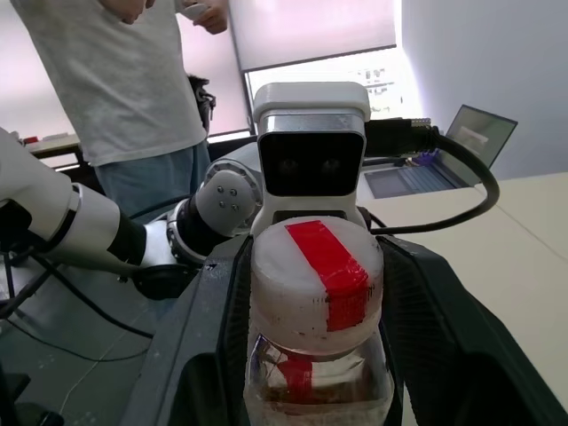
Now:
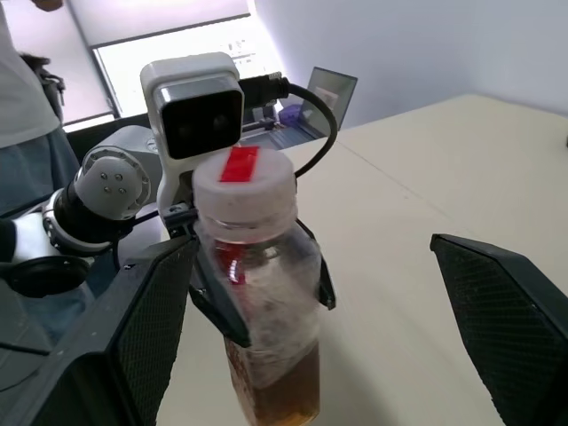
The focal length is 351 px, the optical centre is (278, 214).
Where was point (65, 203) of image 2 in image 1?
[186, 215]
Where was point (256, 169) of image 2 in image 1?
moved
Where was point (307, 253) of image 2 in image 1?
moved
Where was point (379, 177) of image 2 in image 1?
[537, 244]
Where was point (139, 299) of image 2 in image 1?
on the gripper
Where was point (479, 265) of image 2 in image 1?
on the gripper
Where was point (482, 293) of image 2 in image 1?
on the gripper
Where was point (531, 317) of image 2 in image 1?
on the gripper
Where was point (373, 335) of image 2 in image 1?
out of view
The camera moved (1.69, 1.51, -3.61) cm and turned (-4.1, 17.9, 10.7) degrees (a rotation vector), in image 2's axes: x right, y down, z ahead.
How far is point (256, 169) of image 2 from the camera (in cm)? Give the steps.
Match in image 1: it moved, so can't triangulate
Depth: about 12.9 cm
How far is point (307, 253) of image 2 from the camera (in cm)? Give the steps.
Match in image 1: it moved, so can't triangulate
Depth: about 14.2 cm
